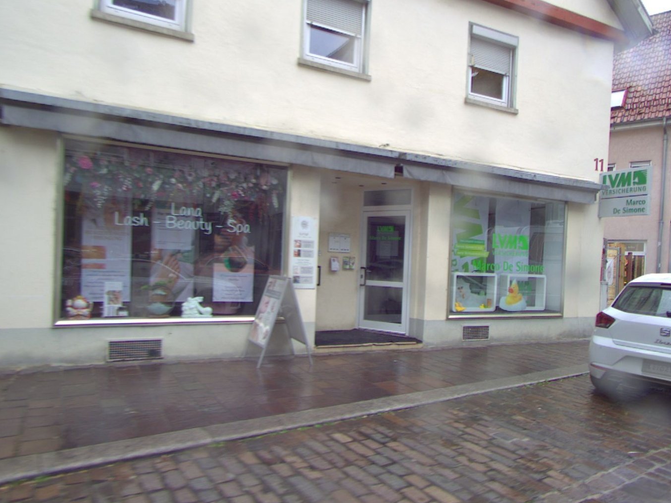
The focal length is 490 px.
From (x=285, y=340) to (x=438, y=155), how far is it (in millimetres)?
3638

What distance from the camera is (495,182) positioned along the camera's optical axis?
8.38m

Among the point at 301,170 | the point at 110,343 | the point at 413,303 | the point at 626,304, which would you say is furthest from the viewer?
the point at 413,303

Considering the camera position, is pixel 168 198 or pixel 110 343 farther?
pixel 168 198

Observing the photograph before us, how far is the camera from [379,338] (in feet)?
25.3

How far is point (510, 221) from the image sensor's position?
31.2 feet

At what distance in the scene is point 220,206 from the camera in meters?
6.94

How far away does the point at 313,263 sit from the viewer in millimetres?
7210

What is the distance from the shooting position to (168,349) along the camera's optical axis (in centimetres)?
624

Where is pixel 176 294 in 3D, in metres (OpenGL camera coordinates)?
(-2.26, -0.59, -6.93)

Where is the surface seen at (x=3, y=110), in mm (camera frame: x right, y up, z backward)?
(-3602, 1467, -5374)

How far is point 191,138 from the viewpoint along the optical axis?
6.19 m

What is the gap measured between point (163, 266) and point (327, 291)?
295 centimetres

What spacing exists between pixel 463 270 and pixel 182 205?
4.76m

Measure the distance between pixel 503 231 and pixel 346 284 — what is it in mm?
3029

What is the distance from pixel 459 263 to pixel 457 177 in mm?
1725

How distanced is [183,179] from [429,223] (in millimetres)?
3915

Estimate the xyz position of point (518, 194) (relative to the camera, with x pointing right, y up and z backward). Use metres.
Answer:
(3.48, 1.04, -9.33)

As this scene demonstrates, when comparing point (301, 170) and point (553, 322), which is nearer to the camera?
point (301, 170)

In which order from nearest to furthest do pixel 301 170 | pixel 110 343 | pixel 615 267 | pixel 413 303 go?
pixel 110 343 → pixel 301 170 → pixel 413 303 → pixel 615 267

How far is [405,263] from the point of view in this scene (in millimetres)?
8288

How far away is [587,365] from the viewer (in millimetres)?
5540

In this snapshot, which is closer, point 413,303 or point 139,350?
point 139,350
